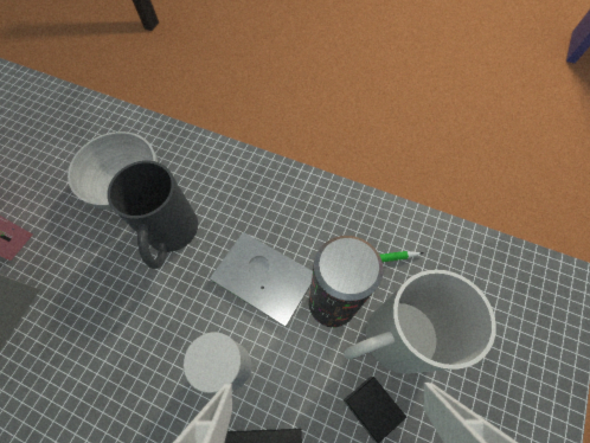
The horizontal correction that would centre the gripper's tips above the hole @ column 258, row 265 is 0.144 meters.
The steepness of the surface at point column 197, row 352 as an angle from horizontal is 0 degrees.
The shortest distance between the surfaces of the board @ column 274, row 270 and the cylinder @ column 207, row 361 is 0.042 meters.
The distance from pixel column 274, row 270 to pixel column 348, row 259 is 0.145 meters.
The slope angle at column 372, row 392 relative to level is 0 degrees.
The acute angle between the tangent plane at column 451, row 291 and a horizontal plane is 90 degrees.
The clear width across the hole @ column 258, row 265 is 0.025 meters.
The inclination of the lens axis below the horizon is 63 degrees.
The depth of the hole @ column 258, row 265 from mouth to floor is 0.006 meters.
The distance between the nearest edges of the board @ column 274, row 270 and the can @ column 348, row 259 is 0.004 meters.
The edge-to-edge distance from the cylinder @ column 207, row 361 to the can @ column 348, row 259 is 0.080 meters.
